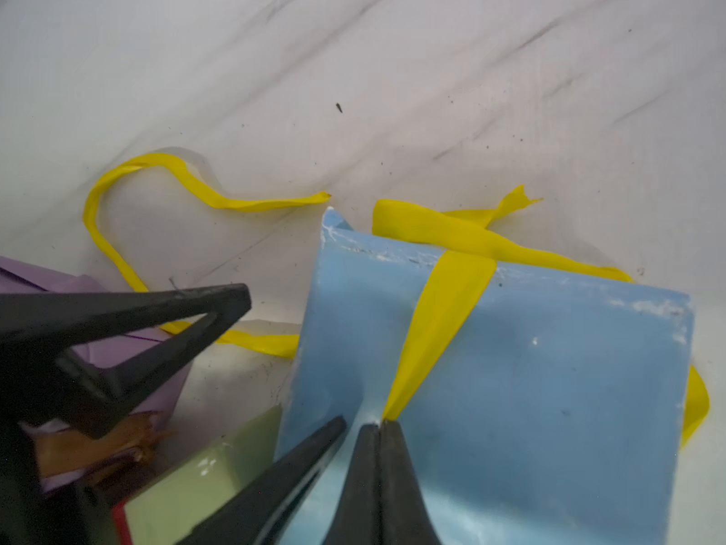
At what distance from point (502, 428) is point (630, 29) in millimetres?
226

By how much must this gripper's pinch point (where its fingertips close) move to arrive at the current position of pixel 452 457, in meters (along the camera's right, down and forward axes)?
(0.025, 0.008, 0.005)

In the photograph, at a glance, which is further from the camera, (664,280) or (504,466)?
(664,280)

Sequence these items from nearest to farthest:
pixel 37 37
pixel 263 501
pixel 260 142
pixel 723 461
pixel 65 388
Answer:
pixel 263 501, pixel 65 388, pixel 723 461, pixel 260 142, pixel 37 37

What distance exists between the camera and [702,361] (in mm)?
149

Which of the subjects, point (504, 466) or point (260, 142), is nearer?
point (504, 466)

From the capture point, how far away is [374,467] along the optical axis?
0.075 metres

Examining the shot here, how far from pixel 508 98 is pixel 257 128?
176mm

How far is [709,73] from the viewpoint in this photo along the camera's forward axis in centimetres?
15.8

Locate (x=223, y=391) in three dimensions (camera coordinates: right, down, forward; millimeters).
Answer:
(-95, 76, 216)

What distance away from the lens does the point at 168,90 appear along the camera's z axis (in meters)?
0.256

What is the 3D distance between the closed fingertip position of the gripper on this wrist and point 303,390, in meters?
0.036

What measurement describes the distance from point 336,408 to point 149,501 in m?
0.109

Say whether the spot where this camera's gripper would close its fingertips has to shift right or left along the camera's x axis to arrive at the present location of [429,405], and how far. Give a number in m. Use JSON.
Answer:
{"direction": "right", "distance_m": 0.018}

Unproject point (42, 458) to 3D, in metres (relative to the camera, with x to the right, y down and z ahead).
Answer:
(-0.145, 0.079, 0.147)

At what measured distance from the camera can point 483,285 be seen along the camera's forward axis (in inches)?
4.08

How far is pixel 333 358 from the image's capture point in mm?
116

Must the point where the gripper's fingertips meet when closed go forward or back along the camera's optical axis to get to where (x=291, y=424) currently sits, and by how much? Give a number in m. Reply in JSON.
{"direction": "forward", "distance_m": 0.023}

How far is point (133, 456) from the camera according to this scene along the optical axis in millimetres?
198

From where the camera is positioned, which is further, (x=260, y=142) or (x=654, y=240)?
(x=260, y=142)

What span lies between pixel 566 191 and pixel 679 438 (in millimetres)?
126

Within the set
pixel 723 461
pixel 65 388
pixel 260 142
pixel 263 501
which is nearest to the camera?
pixel 263 501

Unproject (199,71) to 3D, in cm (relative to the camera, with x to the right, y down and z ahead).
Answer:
(-13.1, -15.1, 24.9)

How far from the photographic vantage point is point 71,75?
28.7 cm

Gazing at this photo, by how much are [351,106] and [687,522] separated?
0.940 feet

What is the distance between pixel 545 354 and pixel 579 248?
10.2 cm

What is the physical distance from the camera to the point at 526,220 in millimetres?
176
